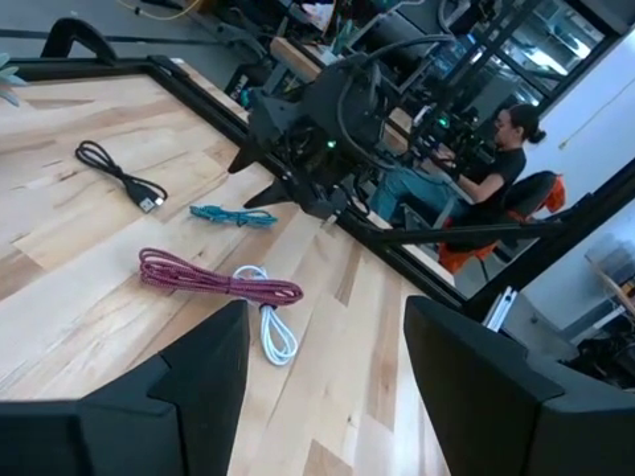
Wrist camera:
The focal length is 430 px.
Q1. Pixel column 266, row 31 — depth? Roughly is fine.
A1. 4.4 meters

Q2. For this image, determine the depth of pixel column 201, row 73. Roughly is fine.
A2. 3.4 meters

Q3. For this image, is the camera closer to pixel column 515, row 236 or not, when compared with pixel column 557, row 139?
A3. Yes

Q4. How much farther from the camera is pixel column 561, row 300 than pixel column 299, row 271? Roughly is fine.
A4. 3.3 meters

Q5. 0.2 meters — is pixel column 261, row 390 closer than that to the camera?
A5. No

